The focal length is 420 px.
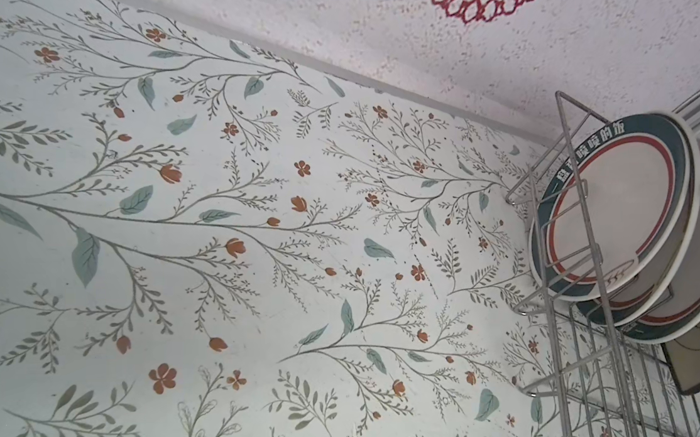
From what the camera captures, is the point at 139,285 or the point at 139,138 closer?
the point at 139,285

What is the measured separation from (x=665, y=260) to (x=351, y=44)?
1.294ft

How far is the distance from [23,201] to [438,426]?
1.082 feet

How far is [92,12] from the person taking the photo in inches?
15.35

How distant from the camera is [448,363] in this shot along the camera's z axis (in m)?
0.36

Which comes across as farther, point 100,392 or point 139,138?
point 139,138

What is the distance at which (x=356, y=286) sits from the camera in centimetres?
35.7

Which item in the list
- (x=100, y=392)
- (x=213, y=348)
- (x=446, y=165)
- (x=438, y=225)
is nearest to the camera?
(x=100, y=392)

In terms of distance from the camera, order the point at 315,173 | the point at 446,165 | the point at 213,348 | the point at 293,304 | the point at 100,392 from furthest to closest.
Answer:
the point at 446,165, the point at 315,173, the point at 293,304, the point at 213,348, the point at 100,392

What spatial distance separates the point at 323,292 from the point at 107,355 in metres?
0.15

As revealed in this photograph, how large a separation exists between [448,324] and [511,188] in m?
0.24

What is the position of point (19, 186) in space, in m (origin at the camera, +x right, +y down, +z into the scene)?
(-0.217, -0.018, 0.283)

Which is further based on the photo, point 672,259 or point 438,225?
point 438,225

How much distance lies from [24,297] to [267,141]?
0.22 m

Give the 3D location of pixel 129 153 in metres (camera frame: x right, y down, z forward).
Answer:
(-0.168, -0.044, 0.330)

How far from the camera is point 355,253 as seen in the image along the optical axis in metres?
0.38

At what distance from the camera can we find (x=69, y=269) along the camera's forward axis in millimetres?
267

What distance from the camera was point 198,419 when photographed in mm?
252

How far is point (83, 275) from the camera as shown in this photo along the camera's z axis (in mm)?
269

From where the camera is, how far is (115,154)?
32.5 centimetres

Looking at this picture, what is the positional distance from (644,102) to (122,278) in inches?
30.20

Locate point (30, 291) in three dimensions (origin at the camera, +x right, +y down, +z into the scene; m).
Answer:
(-0.192, 0.042, 0.252)

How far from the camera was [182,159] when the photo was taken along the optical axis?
34.8 cm
